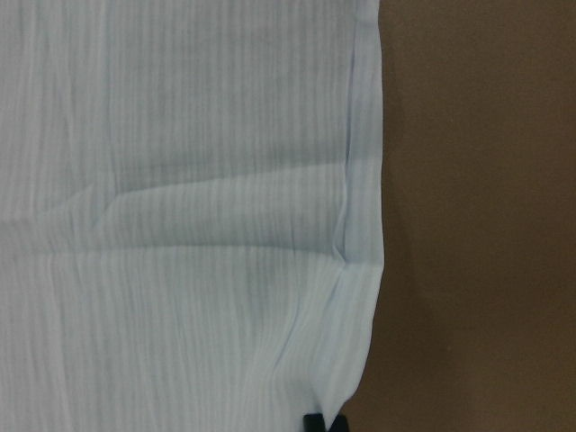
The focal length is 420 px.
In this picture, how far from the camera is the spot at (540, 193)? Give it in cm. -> About 18.2 centimetres.
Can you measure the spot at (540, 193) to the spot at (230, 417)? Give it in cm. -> About 17.2 centimetres.
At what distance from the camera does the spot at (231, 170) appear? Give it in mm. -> About 194 millimetres.
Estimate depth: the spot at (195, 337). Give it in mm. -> About 195 millimetres.
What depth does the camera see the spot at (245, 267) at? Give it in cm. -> About 19.2 centimetres.
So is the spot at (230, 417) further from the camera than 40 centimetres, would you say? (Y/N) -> N.
